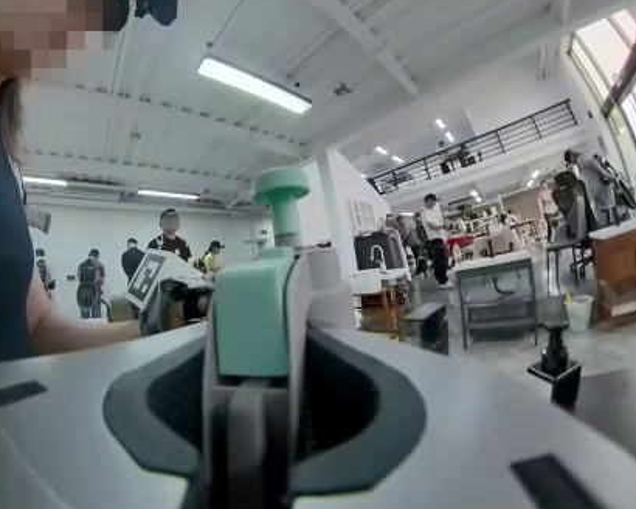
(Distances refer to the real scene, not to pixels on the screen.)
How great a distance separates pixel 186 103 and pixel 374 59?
2074 millimetres

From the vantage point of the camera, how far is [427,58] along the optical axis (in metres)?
1.91

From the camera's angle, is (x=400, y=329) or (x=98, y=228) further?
(x=98, y=228)

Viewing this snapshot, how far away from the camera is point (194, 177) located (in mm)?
3763

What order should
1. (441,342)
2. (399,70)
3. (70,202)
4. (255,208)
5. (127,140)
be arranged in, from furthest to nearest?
(255,208), (70,202), (127,140), (399,70), (441,342)

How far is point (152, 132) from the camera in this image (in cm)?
221.9

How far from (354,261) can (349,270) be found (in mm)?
170

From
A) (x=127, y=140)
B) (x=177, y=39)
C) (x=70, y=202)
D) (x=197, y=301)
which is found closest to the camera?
(x=197, y=301)

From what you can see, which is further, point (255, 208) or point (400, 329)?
point (255, 208)

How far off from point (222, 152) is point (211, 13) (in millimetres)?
2363

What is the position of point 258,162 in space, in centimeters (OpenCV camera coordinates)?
(-103.6, -163.3, 382.3)

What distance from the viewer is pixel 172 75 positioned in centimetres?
146.1

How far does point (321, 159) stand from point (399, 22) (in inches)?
81.62

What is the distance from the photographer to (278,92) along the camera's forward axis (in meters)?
1.74

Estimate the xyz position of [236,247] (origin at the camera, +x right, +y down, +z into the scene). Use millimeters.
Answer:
(-1952, -129, 5438)

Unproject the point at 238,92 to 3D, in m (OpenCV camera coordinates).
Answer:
(-0.794, -1.694, 1.966)

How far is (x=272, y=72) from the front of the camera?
179.7cm

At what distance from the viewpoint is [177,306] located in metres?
0.19

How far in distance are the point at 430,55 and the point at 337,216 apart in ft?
7.43

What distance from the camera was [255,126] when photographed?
2.70 meters

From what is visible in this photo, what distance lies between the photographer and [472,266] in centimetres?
214.6

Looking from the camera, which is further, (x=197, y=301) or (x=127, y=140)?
(x=127, y=140)

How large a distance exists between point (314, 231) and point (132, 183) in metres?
3.52
